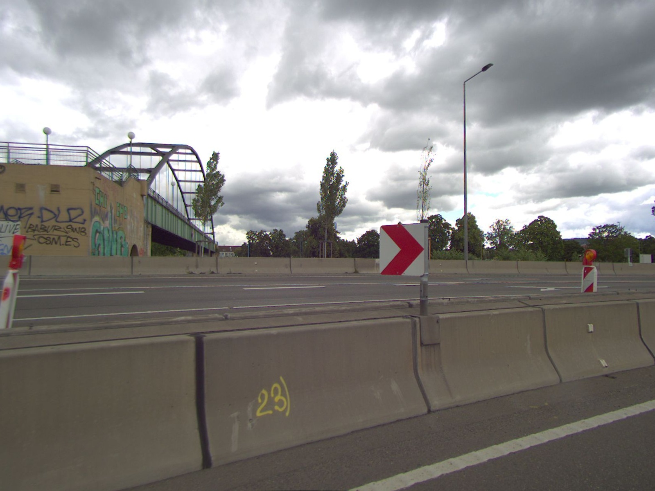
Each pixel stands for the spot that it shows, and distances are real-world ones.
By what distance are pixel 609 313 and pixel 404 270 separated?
343 cm

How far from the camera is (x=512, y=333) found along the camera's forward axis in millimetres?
4582

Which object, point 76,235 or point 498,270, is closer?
point 76,235

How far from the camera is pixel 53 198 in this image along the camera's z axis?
16.7 meters

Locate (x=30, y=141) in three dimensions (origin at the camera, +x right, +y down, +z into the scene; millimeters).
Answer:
(-12759, -4300, 16771)

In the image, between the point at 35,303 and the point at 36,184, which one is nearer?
the point at 35,303

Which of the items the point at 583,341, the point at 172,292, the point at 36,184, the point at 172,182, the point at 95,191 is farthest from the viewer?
the point at 172,182

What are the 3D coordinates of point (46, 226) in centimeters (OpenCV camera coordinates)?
(-1197, -77, 1662)

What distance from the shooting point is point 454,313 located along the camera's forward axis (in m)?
4.14

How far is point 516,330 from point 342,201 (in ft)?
61.3

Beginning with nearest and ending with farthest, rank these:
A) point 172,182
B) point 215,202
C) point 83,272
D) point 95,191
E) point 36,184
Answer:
point 83,272
point 36,184
point 95,191
point 215,202
point 172,182

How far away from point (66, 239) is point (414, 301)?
48.8 feet

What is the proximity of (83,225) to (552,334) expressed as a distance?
17976 mm

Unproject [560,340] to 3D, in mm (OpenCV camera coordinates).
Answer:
(2854, 1126, 5079)

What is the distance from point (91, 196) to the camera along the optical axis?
17.6 m

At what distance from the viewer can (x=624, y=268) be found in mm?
26569

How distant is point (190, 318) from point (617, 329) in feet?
22.0

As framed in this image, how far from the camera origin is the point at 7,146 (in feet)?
54.1

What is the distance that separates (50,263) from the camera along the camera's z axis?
14.9 meters

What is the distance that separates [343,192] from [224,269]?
28.2 feet

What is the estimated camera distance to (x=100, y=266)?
15.7m

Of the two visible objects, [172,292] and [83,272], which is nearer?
[172,292]

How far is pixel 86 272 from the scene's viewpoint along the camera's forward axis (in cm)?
1531
